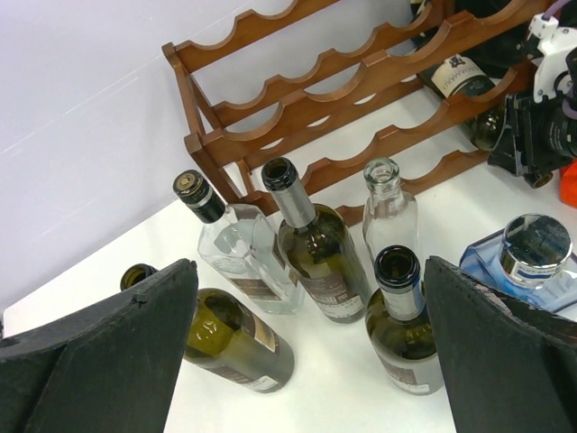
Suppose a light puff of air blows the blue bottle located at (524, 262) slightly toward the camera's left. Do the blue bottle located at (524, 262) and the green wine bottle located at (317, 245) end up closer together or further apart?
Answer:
closer together
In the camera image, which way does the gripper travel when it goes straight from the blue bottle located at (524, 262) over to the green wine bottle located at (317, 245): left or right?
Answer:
left
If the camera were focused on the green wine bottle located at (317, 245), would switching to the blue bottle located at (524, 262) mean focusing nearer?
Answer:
yes
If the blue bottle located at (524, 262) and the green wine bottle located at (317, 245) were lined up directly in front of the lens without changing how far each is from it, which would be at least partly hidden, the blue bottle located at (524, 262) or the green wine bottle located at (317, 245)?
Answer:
the green wine bottle
